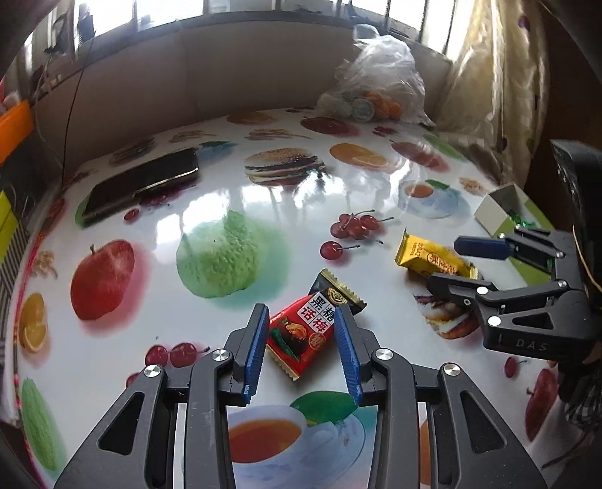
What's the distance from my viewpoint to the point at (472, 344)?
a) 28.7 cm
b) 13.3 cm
b) 13.3 cm
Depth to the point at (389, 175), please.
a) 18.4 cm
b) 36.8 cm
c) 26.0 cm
c) 26.0 cm
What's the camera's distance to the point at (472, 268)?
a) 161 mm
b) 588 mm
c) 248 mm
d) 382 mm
a) 161 mm
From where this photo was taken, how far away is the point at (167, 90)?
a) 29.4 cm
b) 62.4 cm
a) 29.4 cm
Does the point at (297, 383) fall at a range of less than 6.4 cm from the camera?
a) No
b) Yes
a) No
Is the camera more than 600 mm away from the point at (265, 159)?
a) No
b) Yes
a) No
